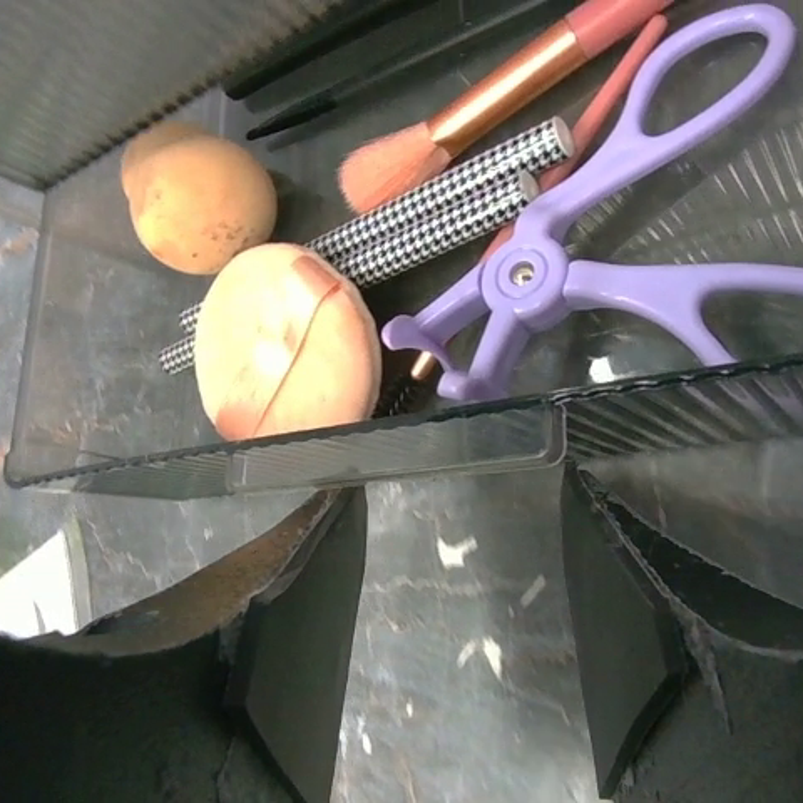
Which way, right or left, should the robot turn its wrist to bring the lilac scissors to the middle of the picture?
right
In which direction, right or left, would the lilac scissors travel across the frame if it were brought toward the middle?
left
